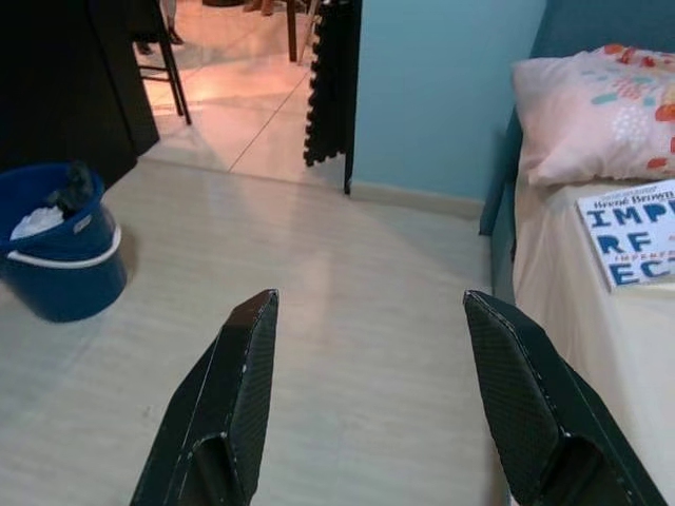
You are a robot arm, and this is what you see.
Figure out the depth difference between the spot at (400, 408) and the closer spot at (540, 185)
Measure in inches. No need to be exact. Just the number. -> 7
Looking at this photo, would you say the spot at (235, 422) is nearer to the camera than the spot at (84, 337)? -> yes
Distance from camera to the spot at (150, 331): does it exceed 20 in? -> yes
Who is nearer to the camera, the spot at (364, 401) or the spot at (635, 326)? -> spot at (635, 326)
Give the 3D distance separating the spot at (635, 326) and the spot at (364, 401). Measure in inches. No need to be exact. Just the number. -> 22
